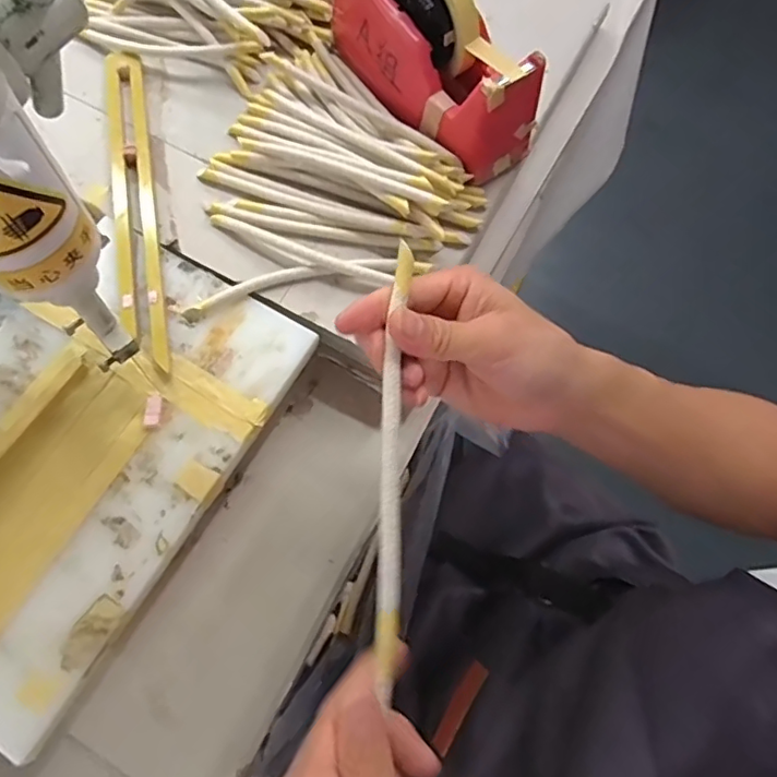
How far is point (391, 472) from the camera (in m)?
0.302
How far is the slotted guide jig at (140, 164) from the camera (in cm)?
48.8
